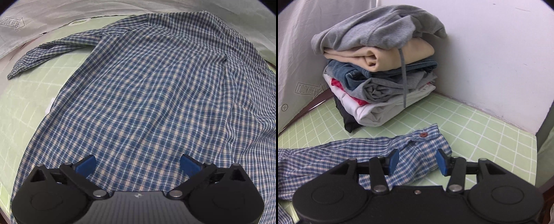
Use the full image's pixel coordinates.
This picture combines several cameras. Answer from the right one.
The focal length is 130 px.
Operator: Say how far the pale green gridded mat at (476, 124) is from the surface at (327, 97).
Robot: 528 mm.
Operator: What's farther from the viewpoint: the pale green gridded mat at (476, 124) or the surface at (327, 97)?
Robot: The surface at (327, 97).
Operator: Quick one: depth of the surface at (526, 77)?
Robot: 209 mm.
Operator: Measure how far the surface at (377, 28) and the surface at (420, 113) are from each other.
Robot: 229 mm.
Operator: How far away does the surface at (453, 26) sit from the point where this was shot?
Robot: 265 mm.
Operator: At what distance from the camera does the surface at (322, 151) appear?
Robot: 201 mm.
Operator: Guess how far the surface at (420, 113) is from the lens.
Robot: 331 mm.
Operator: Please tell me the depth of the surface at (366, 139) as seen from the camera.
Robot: 251 mm.
